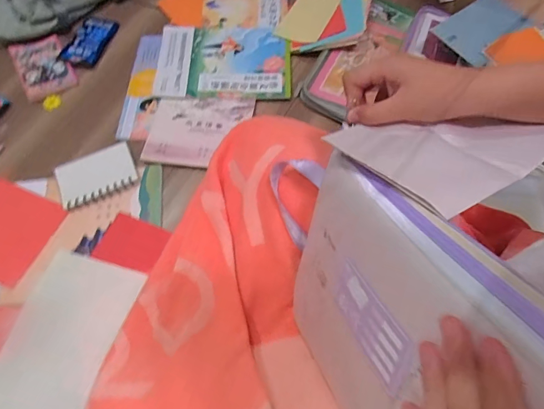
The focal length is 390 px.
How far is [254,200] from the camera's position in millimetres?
479

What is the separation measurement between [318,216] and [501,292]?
0.196 m

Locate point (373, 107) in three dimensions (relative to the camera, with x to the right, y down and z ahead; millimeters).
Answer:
(95, -90, 360)

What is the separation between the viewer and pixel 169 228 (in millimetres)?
623

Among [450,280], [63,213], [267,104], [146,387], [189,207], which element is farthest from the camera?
[267,104]

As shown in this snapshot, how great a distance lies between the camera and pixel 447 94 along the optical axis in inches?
13.66

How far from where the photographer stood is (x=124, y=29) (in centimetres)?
83.7

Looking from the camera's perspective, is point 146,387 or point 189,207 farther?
point 189,207

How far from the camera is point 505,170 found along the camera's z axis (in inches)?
12.41

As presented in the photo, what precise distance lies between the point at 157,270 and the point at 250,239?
134mm

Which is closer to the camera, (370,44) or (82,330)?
(82,330)

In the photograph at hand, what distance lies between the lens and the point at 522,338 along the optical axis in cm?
17.6

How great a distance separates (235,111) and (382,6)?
1.295 feet

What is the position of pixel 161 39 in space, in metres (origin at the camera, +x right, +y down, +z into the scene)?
(-0.221, -0.328, 0.771)

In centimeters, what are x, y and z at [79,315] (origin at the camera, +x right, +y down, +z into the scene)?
(-27.9, 16.2, 56.2)

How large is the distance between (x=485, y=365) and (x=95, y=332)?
52.6cm

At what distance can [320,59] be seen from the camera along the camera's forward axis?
738mm

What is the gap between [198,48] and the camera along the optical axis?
784 mm

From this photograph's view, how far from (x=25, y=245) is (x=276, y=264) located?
1.370 feet

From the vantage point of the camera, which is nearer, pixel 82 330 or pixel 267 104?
pixel 82 330

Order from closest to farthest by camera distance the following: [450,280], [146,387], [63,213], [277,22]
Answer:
[450,280] < [146,387] < [63,213] < [277,22]

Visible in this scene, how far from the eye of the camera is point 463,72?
34.1 cm

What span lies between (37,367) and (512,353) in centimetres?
58.3
